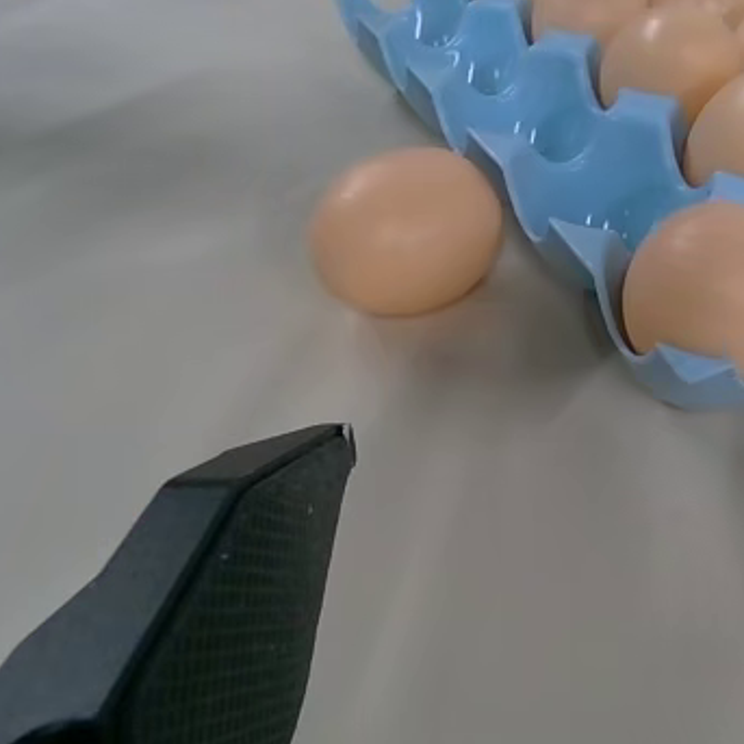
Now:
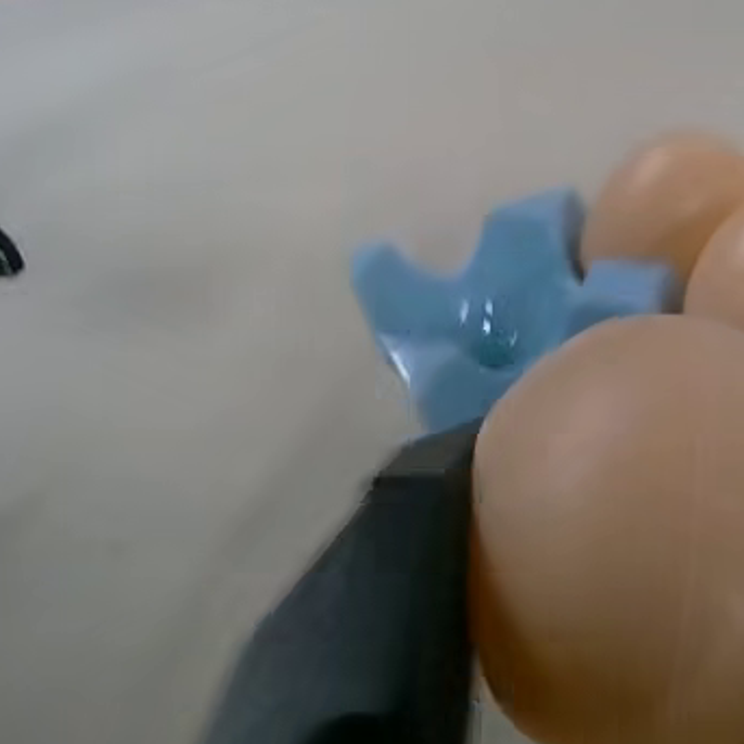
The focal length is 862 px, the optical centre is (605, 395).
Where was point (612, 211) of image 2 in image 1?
out of view
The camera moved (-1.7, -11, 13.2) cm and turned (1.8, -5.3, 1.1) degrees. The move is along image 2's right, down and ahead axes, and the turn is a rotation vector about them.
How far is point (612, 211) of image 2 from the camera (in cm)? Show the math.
Match in image 1: out of view, so can't triangulate
Estimated depth ≈ 21.0 cm
